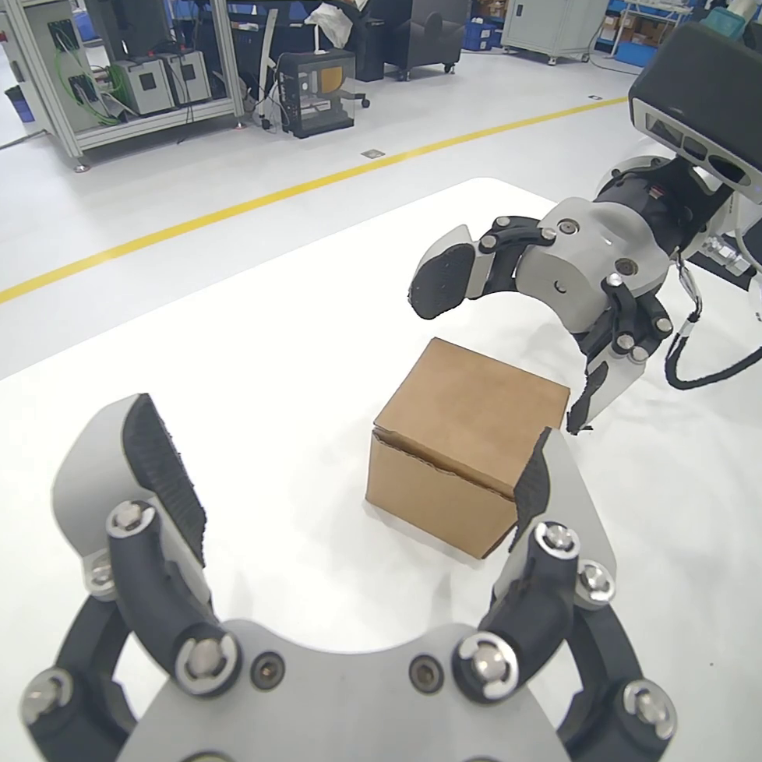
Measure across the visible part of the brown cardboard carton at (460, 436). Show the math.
Physical size ≈ 10.9 cm
Opposite edges: (419, 526), (496, 361)
Apparent size = √((496 - 419)² + (526 - 361)²) = 182 px
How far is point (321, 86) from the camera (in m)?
2.358
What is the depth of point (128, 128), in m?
2.207
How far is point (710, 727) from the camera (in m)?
0.168
